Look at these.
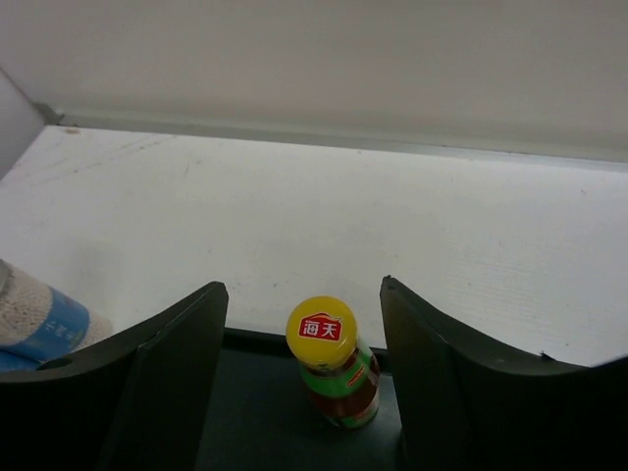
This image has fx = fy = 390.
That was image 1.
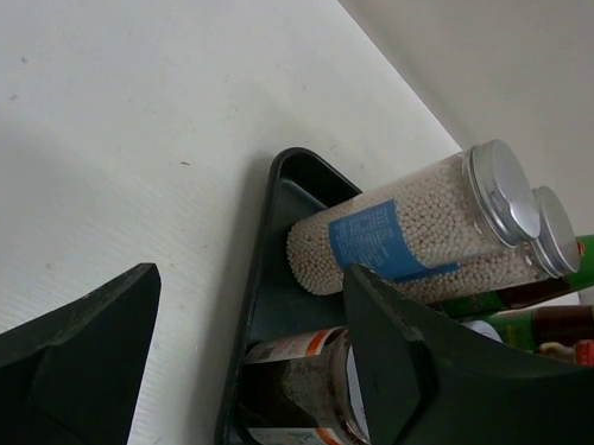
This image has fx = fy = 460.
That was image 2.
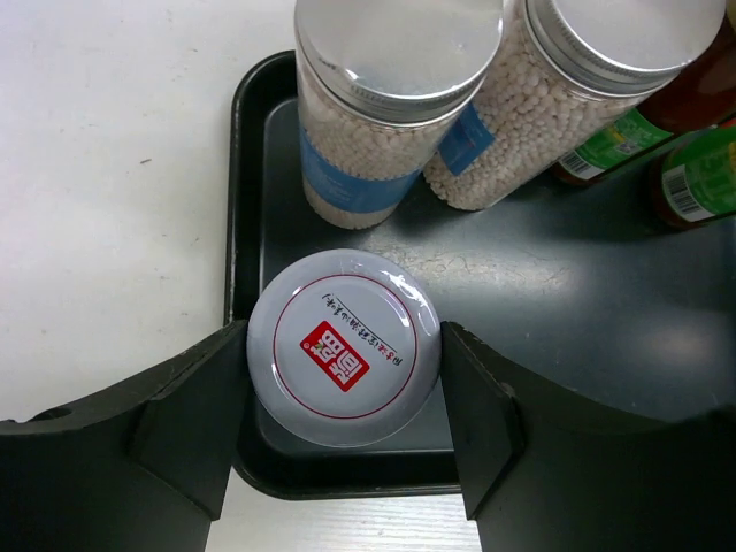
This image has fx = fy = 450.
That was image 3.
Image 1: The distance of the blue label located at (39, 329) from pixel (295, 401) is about 0.225m.
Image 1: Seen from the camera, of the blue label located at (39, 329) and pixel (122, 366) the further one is the blue label located at (39, 329).
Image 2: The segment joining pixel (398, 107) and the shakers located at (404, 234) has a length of 0.323m.
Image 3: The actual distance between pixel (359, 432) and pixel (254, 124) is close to 0.191m.
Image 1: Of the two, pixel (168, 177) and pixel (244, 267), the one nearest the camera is pixel (244, 267).
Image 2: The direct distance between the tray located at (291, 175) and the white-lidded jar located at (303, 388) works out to 0.175m.
